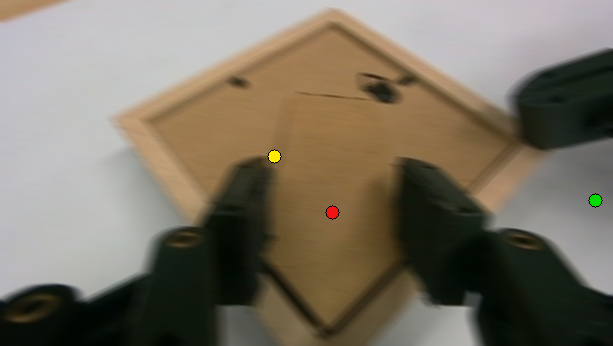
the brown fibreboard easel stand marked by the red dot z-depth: 10.4 cm
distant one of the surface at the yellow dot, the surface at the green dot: the surface at the green dot
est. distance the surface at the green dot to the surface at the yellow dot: 14.2 cm
